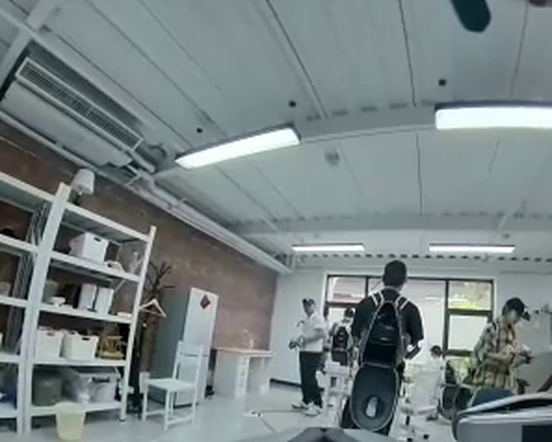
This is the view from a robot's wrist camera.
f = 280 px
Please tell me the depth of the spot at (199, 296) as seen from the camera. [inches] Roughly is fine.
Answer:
135 inches.
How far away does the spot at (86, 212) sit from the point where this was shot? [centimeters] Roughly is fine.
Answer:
236 centimeters.
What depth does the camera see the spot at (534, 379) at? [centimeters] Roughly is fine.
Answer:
259 centimeters.
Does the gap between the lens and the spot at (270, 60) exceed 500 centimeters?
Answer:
No.
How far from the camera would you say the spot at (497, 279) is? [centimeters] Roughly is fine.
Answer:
411 centimeters.
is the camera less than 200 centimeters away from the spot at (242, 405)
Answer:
No.
